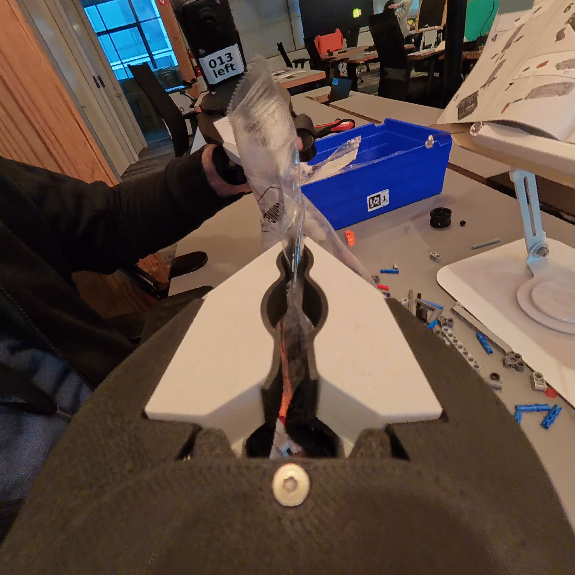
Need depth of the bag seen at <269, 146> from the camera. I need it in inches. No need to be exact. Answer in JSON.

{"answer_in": 5}

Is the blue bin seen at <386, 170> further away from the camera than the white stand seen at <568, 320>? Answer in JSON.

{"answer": true}

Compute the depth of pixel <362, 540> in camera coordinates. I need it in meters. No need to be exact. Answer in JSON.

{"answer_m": 0.05}

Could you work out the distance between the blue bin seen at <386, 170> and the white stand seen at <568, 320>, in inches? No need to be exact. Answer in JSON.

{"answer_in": 12}

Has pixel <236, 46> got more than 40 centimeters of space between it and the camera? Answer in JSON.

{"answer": false}

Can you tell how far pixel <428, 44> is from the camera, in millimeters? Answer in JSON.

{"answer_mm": 2586}

